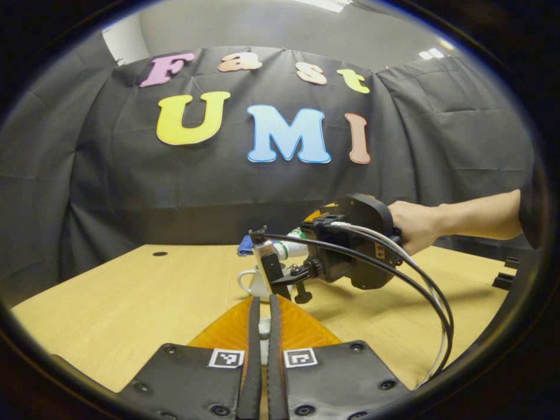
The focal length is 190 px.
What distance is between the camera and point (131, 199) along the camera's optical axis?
642 millimetres

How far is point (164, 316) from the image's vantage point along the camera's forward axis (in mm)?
229

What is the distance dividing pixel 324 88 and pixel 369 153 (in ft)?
1.605

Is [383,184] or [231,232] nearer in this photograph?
[231,232]

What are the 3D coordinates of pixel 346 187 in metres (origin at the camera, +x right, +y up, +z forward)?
(0.318, 0.124, 0.866)

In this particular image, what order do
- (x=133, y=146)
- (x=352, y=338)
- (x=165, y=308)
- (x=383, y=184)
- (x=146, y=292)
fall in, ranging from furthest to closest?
(x=383, y=184) > (x=133, y=146) > (x=146, y=292) > (x=165, y=308) > (x=352, y=338)

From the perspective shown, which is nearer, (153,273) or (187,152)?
(153,273)

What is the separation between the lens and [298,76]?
805 millimetres

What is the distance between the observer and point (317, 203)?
2.745 feet

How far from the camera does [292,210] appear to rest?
816mm

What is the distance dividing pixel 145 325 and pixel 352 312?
35.0 cm

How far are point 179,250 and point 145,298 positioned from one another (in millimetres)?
416

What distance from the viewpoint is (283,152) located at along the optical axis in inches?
30.93

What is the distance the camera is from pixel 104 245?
0.594 metres

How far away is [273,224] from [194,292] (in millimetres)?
510

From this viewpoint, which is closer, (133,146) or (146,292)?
(146,292)

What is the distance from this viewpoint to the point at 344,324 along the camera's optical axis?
235 mm

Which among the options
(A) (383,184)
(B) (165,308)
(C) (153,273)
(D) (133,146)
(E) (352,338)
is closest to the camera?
(E) (352,338)

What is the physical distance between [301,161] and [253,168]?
21.7cm

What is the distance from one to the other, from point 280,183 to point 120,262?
2.354 feet

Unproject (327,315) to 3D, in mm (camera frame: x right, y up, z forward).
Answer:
(85, -201, 268)

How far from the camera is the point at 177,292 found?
1.064ft

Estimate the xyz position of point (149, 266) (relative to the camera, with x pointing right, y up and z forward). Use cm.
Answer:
(-39.8, -19.7, 46.0)
